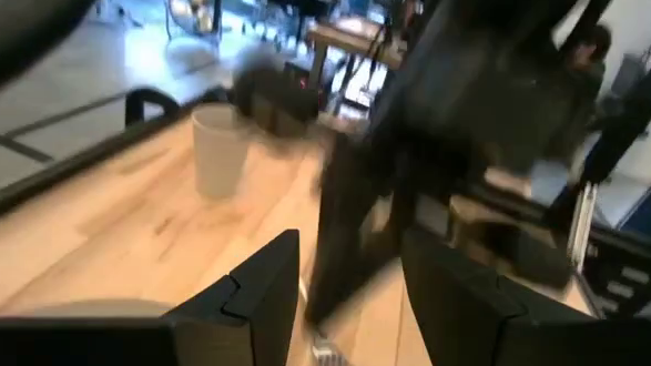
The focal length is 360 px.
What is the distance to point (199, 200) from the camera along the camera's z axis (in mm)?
492

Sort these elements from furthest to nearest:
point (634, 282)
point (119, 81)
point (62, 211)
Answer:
point (119, 81) → point (634, 282) → point (62, 211)

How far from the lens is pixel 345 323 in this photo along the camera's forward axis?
1.268 ft

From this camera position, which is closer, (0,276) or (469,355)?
(469,355)

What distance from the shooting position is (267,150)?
2.178 ft

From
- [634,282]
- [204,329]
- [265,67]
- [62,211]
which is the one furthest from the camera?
[634,282]

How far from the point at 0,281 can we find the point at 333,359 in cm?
31.7

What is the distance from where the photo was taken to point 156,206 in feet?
1.506

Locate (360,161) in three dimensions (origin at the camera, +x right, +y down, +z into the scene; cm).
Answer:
(1.7, -1.0, 16.9)

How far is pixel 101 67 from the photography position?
2.769 meters

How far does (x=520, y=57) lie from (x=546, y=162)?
0.041 metres

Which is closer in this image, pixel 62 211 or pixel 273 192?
pixel 62 211

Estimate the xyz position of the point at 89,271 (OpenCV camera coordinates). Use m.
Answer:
(-0.237, 0.089, 0.354)

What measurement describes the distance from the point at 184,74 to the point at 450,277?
10.740 feet

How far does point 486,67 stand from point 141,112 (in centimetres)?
65.1

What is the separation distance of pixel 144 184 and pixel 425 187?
1.416 feet

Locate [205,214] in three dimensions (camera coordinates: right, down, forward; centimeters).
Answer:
(-15.8, 4.2, 47.2)

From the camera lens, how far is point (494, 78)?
13.6cm

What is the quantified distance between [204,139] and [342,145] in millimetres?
324

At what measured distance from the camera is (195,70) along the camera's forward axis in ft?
10.209

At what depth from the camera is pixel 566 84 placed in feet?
0.436

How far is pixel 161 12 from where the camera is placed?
12.933 feet

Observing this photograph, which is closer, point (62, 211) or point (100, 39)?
point (62, 211)
